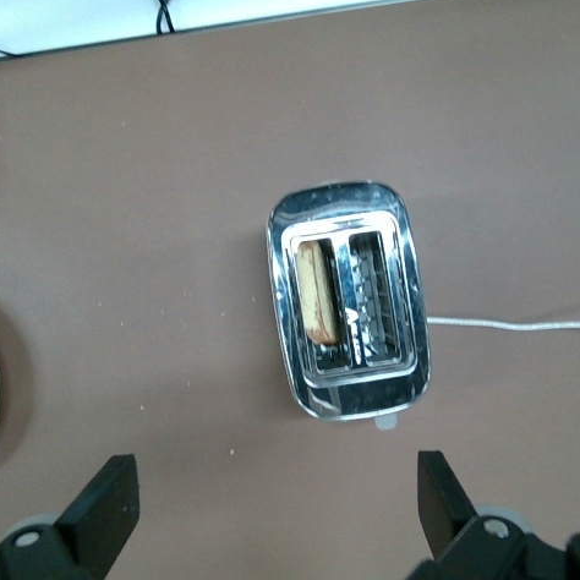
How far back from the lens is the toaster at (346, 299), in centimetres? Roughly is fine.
Around 49 centimetres
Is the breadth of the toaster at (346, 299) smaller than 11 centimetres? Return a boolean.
False
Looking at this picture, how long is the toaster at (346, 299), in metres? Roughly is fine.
Around 0.25 metres
